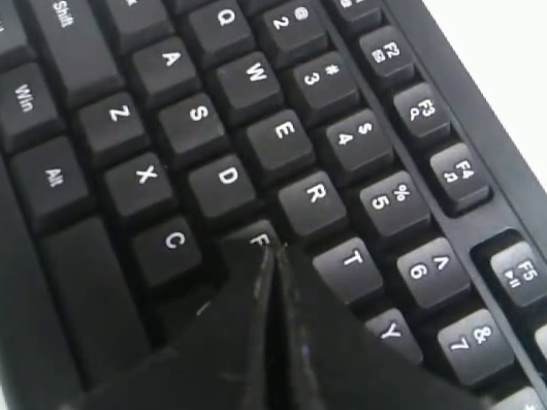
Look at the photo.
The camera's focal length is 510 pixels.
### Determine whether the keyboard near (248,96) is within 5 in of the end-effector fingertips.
Yes.

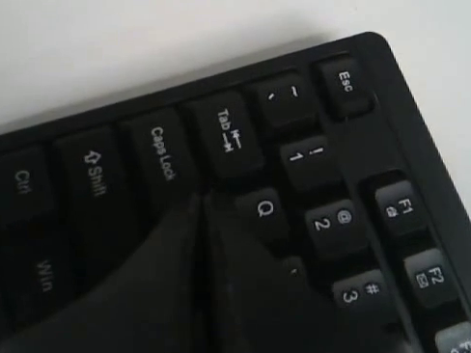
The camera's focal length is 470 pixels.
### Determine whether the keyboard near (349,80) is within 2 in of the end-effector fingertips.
No.

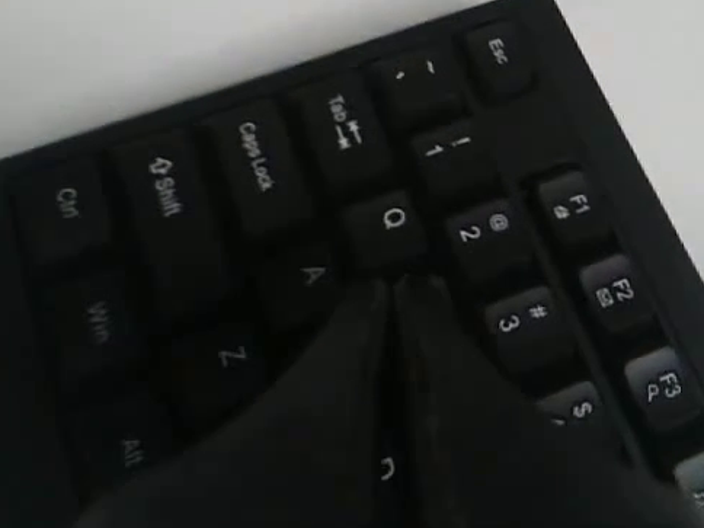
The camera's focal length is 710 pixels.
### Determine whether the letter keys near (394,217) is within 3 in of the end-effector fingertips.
Yes.

